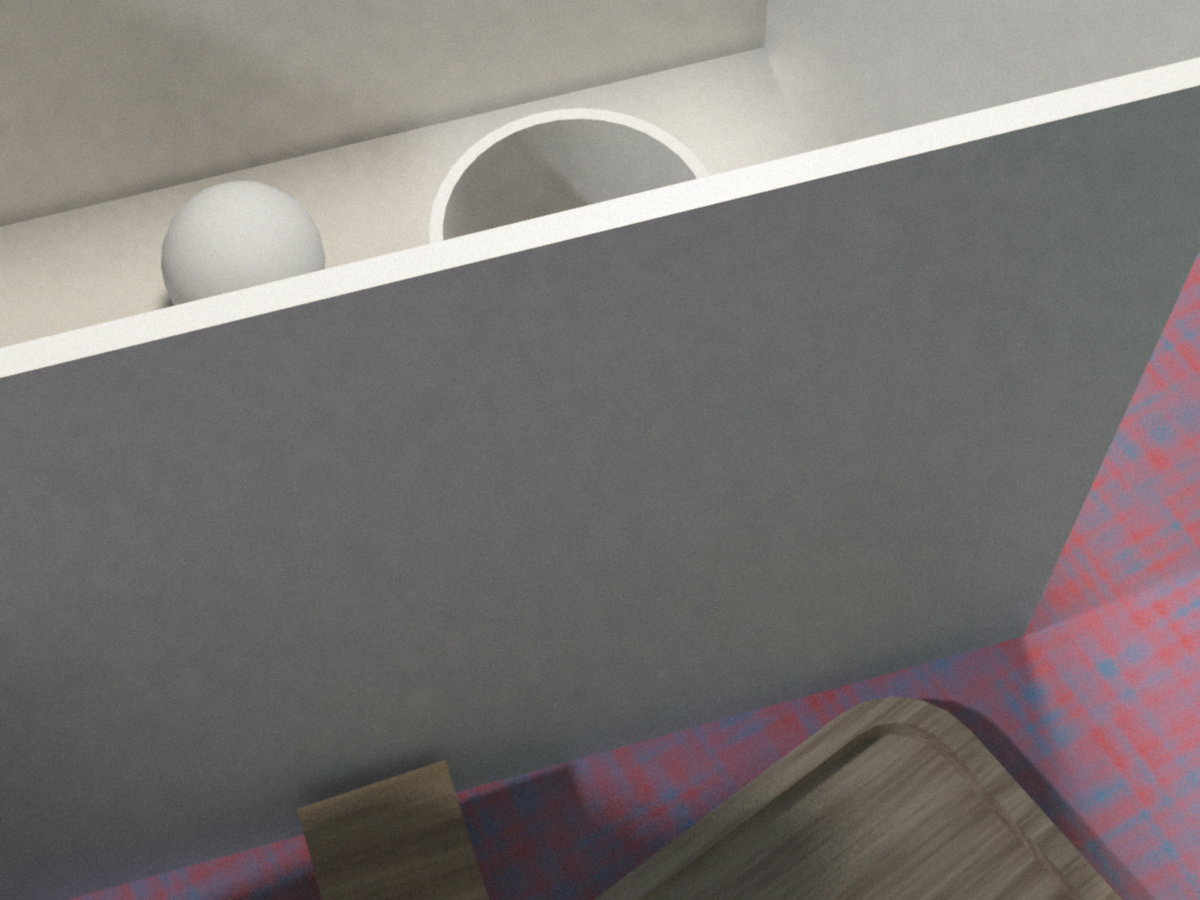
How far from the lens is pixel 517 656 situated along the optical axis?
39.4 centimetres

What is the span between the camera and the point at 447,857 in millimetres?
415

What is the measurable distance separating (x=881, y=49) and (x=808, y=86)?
73 millimetres

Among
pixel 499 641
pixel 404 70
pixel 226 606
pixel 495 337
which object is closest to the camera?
pixel 495 337

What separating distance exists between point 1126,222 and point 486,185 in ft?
0.624

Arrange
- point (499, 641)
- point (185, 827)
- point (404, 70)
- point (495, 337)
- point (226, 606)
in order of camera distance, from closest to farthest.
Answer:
1. point (495, 337)
2. point (226, 606)
3. point (499, 641)
4. point (185, 827)
5. point (404, 70)

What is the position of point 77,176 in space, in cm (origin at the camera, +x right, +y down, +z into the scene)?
(-14.5, -7.6, 52.6)

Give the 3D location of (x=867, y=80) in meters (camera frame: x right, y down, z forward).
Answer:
(0.066, -0.091, 0.468)

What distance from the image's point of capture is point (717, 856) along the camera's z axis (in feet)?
1.463

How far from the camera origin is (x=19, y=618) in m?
0.320

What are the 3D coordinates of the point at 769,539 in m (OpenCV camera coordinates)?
(0.034, 0.018, 0.378)

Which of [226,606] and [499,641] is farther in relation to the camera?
[499,641]

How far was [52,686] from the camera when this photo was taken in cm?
34.6

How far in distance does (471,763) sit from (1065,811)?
0.142 metres

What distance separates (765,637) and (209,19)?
0.215 meters

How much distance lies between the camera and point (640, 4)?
52.8 centimetres

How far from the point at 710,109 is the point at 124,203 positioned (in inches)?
6.69

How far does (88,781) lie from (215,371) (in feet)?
0.492

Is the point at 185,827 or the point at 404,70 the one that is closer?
the point at 185,827

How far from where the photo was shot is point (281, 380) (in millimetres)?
279

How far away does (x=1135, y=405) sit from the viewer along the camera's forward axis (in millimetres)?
504

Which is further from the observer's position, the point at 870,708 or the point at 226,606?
the point at 870,708

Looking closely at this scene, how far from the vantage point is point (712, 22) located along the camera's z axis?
1.784 feet
